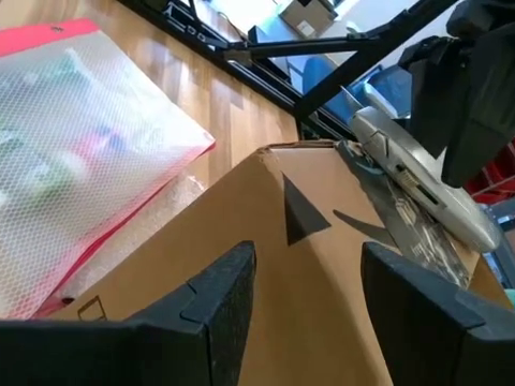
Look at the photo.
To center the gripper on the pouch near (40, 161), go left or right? left
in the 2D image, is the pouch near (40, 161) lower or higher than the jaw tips higher
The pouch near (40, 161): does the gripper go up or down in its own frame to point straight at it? down
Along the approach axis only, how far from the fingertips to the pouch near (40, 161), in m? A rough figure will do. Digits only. 0.21
